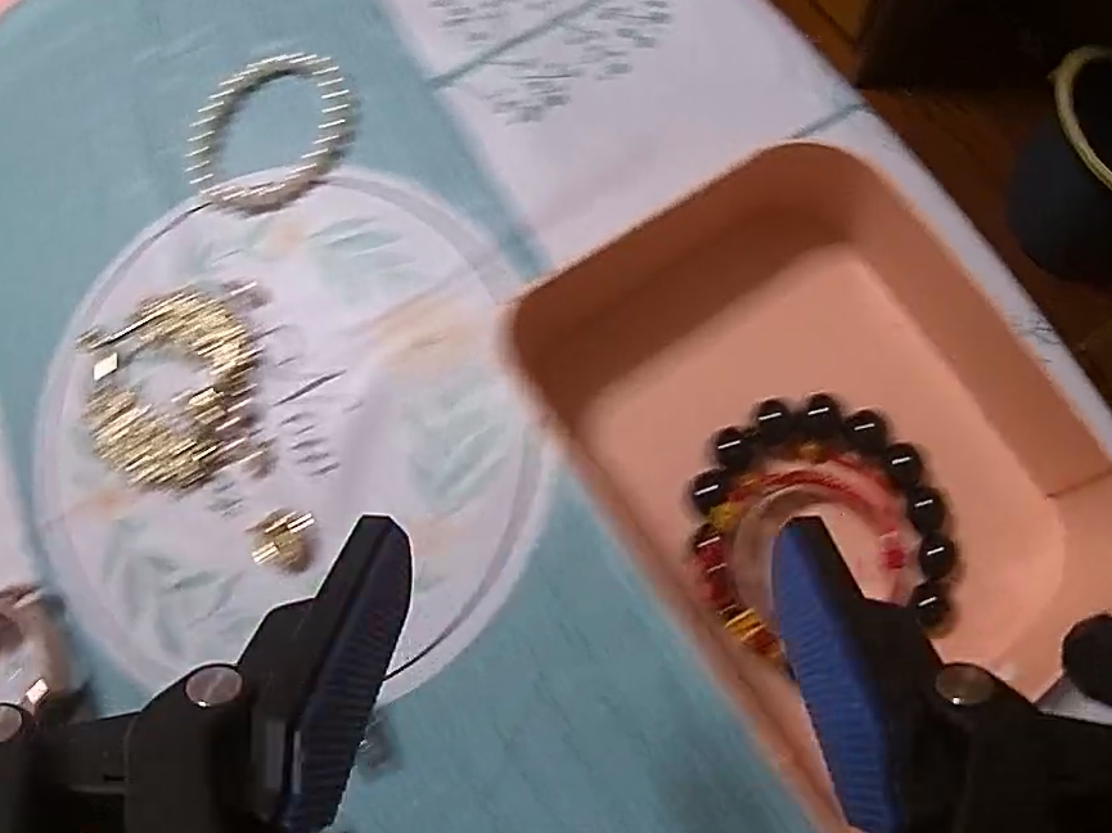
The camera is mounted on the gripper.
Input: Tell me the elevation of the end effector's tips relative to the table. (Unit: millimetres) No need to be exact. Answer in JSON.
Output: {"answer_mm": 117}
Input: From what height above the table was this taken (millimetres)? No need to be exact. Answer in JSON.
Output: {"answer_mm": 251}
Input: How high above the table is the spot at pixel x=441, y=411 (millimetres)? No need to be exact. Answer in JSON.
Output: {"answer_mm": 0}
